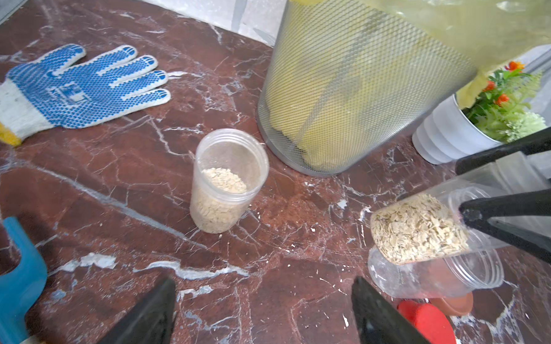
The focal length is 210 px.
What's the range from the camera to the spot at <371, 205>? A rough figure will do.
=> The spot at <371, 205> sits about 39 cm away.
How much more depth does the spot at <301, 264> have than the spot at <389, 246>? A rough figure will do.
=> That's about 8 cm.
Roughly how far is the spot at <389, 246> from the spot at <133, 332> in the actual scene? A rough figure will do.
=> That's roughly 21 cm.
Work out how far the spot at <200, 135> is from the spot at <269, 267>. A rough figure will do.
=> 21 cm or so.
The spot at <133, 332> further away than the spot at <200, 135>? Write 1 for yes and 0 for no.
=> 0
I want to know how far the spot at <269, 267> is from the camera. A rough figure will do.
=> 27 cm, roughly.
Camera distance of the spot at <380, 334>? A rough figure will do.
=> 8 cm, roughly.
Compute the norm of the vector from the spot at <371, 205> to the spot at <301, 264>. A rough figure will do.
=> It comes to 18 cm.
